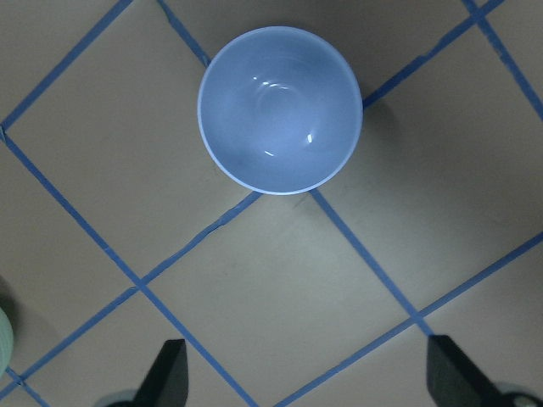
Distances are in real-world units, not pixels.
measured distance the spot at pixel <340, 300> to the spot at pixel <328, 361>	82 mm
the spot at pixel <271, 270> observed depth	460 mm
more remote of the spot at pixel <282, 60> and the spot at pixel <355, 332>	the spot at pixel <355, 332>
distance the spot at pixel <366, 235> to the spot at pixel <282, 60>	209 mm
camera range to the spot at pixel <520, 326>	456 mm
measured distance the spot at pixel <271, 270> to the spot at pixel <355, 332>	126 mm
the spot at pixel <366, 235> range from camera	444 mm
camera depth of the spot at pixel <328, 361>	481 mm
